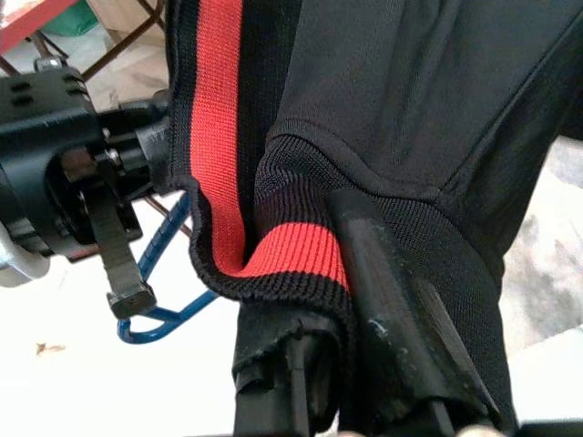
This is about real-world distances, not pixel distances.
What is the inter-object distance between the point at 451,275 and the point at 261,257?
65 millimetres

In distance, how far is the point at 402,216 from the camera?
108 mm

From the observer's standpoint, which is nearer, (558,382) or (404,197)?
(404,197)

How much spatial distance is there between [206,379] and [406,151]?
2.892 feet

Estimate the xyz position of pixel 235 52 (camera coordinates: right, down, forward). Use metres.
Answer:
(-0.016, -0.045, 0.101)

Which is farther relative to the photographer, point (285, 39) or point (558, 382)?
point (558, 382)

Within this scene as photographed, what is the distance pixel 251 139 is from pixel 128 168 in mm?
63

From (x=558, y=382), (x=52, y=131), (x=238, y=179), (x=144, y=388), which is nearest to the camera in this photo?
(x=238, y=179)

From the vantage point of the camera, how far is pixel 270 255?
6.4 cm

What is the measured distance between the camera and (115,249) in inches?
5.03

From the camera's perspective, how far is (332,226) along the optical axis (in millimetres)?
71

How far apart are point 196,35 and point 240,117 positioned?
24mm

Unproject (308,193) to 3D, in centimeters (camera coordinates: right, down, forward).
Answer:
(0.3, -0.5, 8.3)

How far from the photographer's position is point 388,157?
0.382ft

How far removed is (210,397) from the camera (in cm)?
84.1

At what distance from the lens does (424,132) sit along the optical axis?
123 mm

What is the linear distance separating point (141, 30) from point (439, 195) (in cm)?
79.1

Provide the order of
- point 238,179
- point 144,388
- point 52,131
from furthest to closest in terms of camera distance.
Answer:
1. point 144,388
2. point 52,131
3. point 238,179

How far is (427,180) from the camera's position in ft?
0.384

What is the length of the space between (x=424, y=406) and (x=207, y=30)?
9.8 centimetres

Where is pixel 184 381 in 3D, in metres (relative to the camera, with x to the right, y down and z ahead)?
(-0.259, 0.391, 0.872)

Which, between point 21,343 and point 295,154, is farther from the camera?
point 21,343

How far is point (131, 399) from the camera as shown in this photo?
2.869 ft
